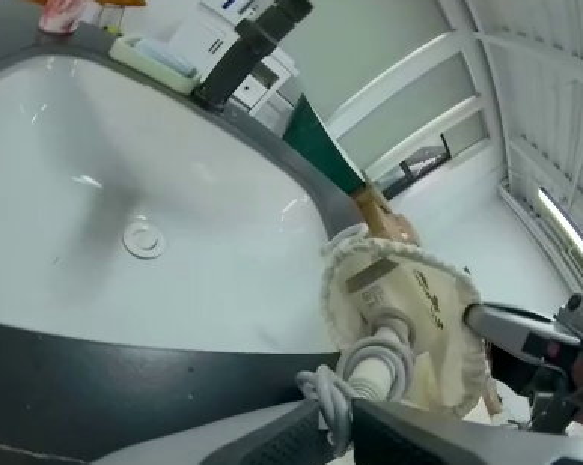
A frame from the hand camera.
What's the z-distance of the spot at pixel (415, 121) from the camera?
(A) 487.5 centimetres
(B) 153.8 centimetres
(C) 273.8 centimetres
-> (C) 273.8 centimetres
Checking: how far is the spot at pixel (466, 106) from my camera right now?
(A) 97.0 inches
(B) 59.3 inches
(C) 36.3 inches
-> (A) 97.0 inches
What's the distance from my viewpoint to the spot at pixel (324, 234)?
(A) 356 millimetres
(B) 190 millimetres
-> (A) 356 millimetres
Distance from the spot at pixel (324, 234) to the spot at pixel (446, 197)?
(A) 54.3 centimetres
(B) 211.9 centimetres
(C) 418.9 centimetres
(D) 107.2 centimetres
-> (C) 418.9 centimetres
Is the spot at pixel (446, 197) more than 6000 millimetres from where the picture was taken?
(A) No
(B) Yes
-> (A) No
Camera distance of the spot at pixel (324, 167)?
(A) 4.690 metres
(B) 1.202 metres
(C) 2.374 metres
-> (C) 2.374 metres
